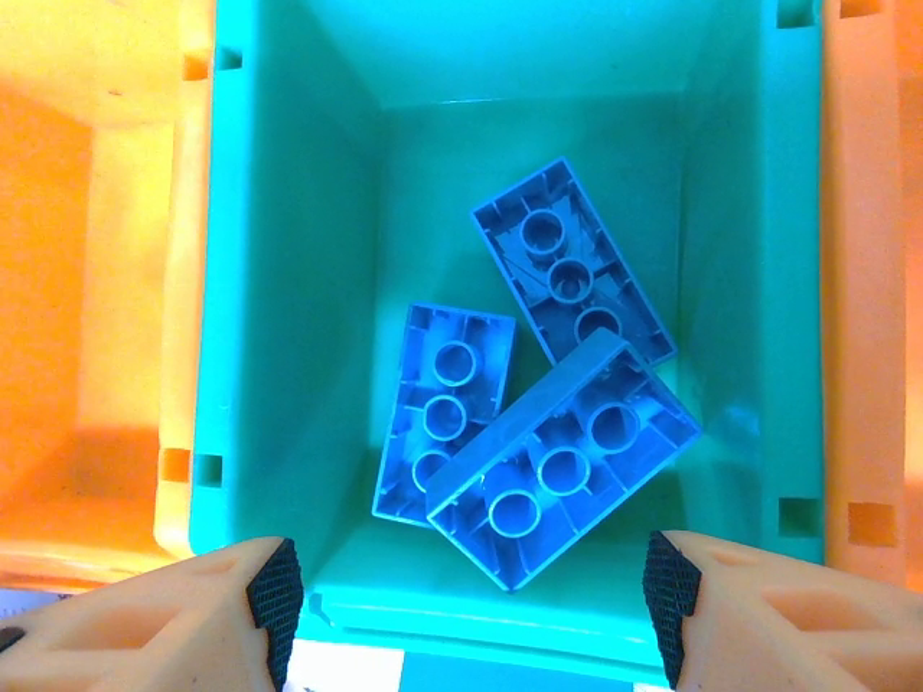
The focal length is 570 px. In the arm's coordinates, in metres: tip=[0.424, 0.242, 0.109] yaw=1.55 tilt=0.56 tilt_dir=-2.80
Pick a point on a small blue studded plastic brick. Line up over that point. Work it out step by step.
Small blue studded plastic brick: at (592, 433)
Going straight down, the gripper lands at: (512, 505)
Error right in the image ≈ 0.020 m
Error up in the image ≈ 0.017 m
Image right, in the arm's axes = (cos(yaw), sin(yaw)) = (cos(1.55), sin(1.55)) = (0.021, 1.000)
Image up, in the arm's axes = (-sin(yaw), cos(yaw)) = (-1.000, 0.021)
Move = error right × image right + error up × image up = 0.020 × (0.021, 1.000) + 0.017 × (-1.000, 0.021) = (-0.017, 0.020) m
Target = tip + move = (0.424, 0.242) + (-0.017, 0.020) = (0.407, 0.262) m
Distance to move = √((-0.017)² + 0.020²) = 0.026 m
Lined up before moving (within 0.02 m)? 0.026 ≥ 0.02, so no
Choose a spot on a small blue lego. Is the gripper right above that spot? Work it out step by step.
Small blue lego: at (456, 352)
Going straight down, the gripper lands at: (512, 505)
Error right in the image ≈ -0.019 m
Error up in the image ≈ 0.040 m
Image right, in the arm's axes = (cos(yaw), sin(yaw)) = (cos(1.55), sin(1.55)) = (0.021, 1.000)
Image up, in the arm's axes = (-sin(yaw), cos(yaw)) = (-1.000, 0.021)
Move = error right × image right + error up × image up = -0.019 × (0.021, 1.000) + 0.040 × (-1.000, 0.021) = (-0.040, -0.018) m
Target = tip + move = (0.424, 0.242) + (-0.040, -0.018) = (0.384, 0.224) m
Distance to move = √((-0.040)² + (-0.018)²) = 0.044 m
Lined up (within 0.02 m)? 0.044 ≥ 0.02, so no
